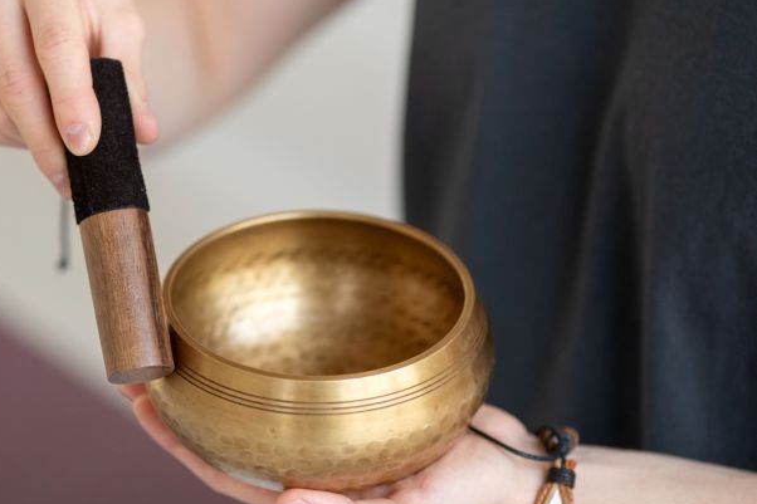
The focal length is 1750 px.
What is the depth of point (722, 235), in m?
0.689
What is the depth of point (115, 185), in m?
0.632
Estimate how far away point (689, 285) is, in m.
0.708
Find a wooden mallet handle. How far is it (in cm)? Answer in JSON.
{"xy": [121, 239], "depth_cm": 62.6}
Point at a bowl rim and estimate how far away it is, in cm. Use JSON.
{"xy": [333, 218], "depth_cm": 71.4}
